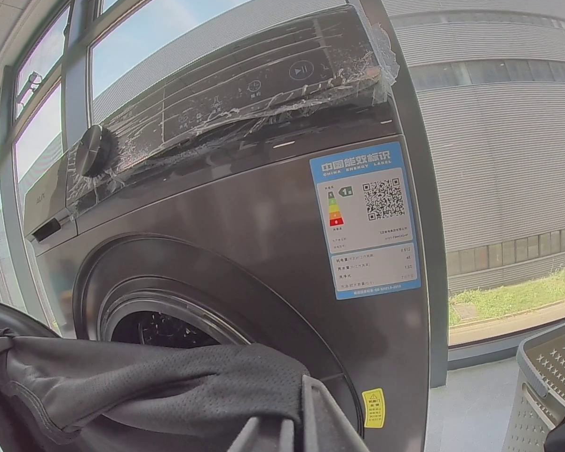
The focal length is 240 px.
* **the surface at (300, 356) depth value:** 20.6 cm
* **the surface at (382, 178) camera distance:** 16.3 cm
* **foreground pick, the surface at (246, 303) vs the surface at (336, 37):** the surface at (336, 37)
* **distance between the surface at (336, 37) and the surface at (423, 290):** 20.3 cm
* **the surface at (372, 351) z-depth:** 17.8 cm
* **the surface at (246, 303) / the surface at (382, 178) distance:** 15.5 cm
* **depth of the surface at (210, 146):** 19.0 cm
